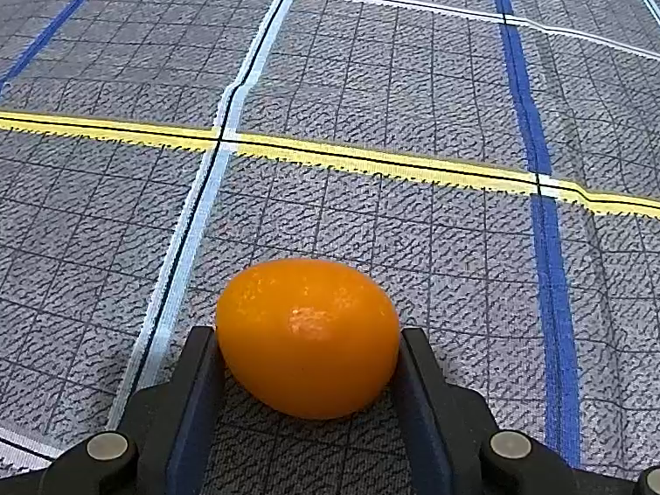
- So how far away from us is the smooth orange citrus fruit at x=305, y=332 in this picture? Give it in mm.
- 100 mm
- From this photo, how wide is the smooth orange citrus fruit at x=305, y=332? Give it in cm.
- 3.7 cm
